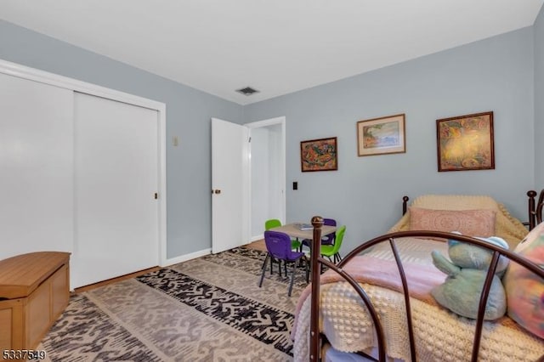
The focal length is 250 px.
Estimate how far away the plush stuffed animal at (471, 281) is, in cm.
87.1
